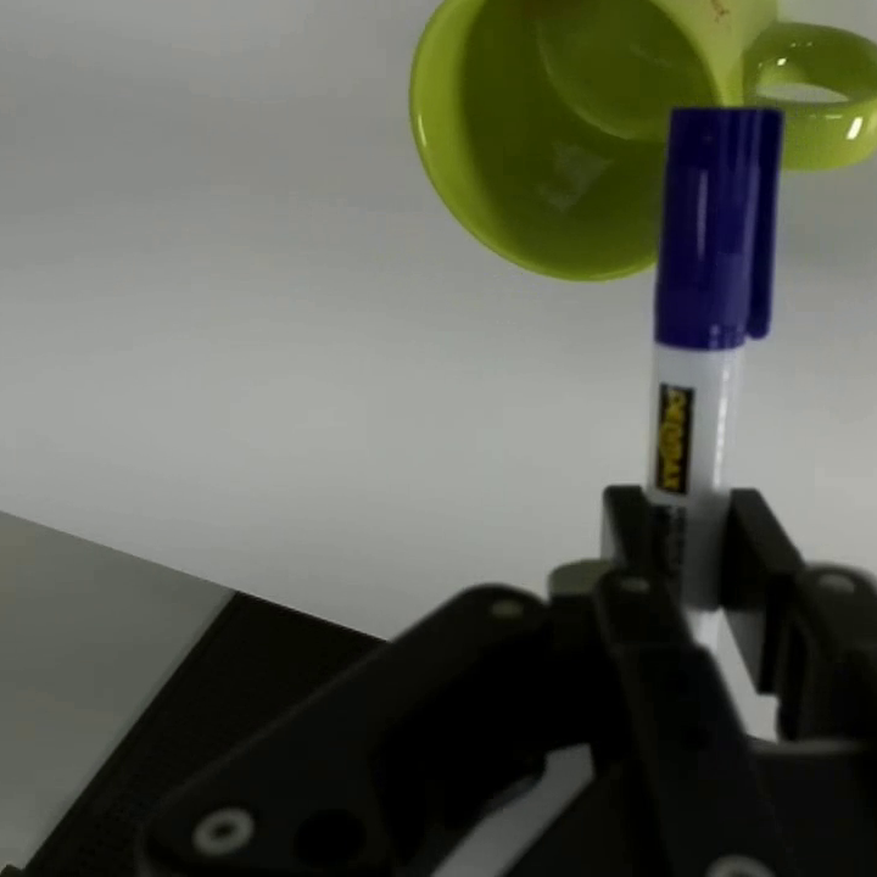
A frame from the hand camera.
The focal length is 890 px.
Operator: What width must the gripper clear to close on the dark blue-purple cap near (725, 141)? Use a full sentence.
Robot: The true width of the dark blue-purple cap near (725, 141) is 1.9 cm.
Operator: Determine the length of the dark blue-purple cap near (725, 141). Use a full sentence.
Robot: At full length, the dark blue-purple cap near (725, 141) measures close to 3.7 cm.
Operator: Give me the range from the camera to the dark blue-purple cap near (725, 141). Use a full sentence.
Robot: The dark blue-purple cap near (725, 141) lies at roughly 13.9 cm from the camera.
Operator: between the handle near (817, 56) and the cup near (552, 81) which is further from camera
Use a full sentence.
Robot: Comparing the cup near (552, 81) and the handle near (817, 56), the more distant object is the cup.
